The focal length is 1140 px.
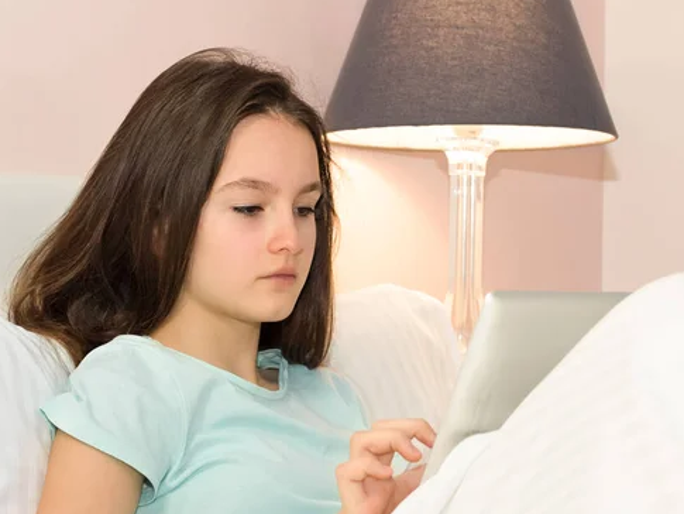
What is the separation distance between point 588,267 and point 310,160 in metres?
1.67

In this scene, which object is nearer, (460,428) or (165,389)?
(460,428)

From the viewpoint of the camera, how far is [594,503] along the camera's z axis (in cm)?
63

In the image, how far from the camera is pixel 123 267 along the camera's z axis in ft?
4.13

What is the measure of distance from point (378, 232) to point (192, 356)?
0.98 meters

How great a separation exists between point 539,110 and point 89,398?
910 mm

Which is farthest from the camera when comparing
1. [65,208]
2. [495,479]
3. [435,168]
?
[435,168]

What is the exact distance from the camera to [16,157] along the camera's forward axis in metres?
1.58

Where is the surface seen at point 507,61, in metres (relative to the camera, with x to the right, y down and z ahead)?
(0.25, -0.29, 1.71)

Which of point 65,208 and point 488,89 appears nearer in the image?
point 65,208

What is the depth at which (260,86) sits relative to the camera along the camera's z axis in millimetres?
1267

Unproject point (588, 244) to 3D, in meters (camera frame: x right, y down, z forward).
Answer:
(0.60, -0.03, 2.80)

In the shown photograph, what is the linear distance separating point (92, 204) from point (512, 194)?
4.79 ft

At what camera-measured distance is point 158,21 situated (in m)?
1.77

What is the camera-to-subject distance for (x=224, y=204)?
1.20m

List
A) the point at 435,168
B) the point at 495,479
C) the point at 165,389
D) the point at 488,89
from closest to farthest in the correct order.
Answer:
the point at 495,479 → the point at 165,389 → the point at 488,89 → the point at 435,168

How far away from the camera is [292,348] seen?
1.39 m

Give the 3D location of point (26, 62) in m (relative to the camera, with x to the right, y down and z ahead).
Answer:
(-0.44, -0.27, 1.59)

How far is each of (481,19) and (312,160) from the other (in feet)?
1.88

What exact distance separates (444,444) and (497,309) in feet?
0.32

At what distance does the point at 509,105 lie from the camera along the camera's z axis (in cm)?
170

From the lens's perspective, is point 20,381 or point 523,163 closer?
point 20,381

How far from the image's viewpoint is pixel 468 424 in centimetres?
75
